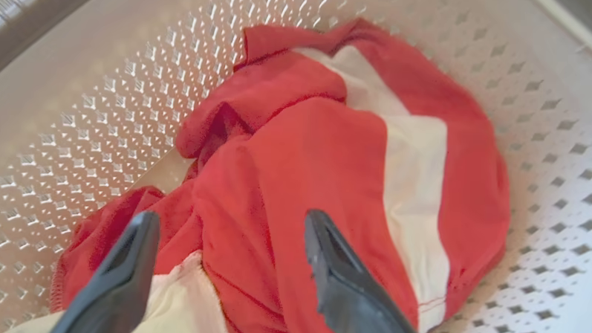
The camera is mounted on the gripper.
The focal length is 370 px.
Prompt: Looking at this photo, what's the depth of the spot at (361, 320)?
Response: 8.3 cm

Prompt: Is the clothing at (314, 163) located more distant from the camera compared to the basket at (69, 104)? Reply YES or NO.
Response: YES

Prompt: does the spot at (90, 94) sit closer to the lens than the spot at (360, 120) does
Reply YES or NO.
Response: YES

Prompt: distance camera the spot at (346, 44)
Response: 23.5 cm

